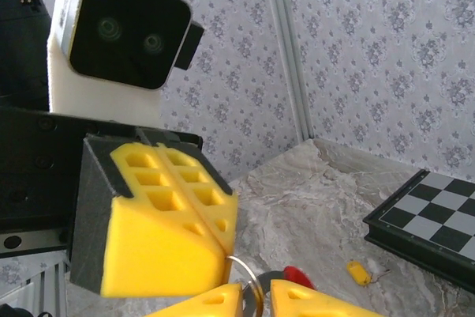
Question: Would cropping away the right half of this picture keep the tiny key at pixel (359, 272) in view?
Answer: no

Question: Should a planner that only sees the right half of the picture be able to grasp the tiny key at pixel (359, 272)?
Answer: yes

Question: Would the left arm have the shorter reach to the chessboard at pixel (450, 235), if arms stood at the photo's left and right edges?
Answer: no

